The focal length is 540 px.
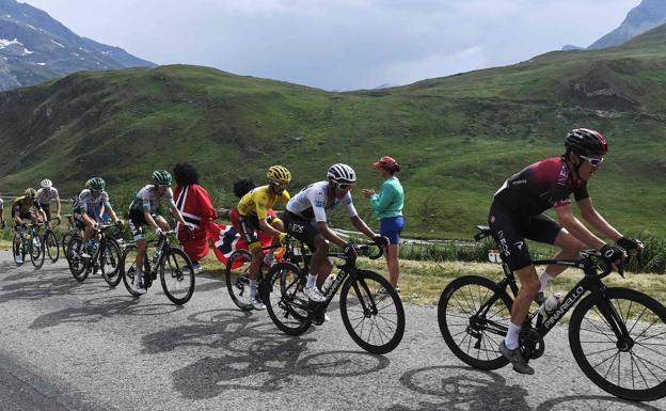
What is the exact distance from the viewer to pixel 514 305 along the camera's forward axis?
20.2ft

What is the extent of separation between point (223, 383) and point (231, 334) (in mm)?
2055

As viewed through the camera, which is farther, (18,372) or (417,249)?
(417,249)

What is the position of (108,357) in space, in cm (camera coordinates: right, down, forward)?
(-316, 213, 764)

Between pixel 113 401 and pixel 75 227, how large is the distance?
1004 cm

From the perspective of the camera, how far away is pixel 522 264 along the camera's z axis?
6180 mm

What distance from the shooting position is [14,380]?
6.86 m

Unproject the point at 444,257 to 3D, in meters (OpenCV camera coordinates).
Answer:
(4.39, 2.06, 21.36)

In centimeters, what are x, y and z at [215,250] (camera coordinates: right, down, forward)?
(-315, 120, 1448)

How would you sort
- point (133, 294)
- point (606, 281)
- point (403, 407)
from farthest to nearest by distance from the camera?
point (606, 281) > point (133, 294) > point (403, 407)

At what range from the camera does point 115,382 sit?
21.8 feet

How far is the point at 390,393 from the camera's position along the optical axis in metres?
6.03

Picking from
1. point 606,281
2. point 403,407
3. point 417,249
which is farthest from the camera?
point 417,249

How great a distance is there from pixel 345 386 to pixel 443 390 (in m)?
1.11

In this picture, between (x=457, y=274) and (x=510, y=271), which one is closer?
(x=510, y=271)

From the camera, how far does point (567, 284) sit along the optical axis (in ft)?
42.7

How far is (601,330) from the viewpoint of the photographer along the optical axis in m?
6.04

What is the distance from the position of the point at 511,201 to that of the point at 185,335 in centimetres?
532

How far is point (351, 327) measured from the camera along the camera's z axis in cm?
772

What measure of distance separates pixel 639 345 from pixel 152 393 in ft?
18.1

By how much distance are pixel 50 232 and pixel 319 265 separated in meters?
12.1

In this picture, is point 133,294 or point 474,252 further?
point 474,252

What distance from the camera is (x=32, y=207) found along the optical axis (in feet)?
58.8
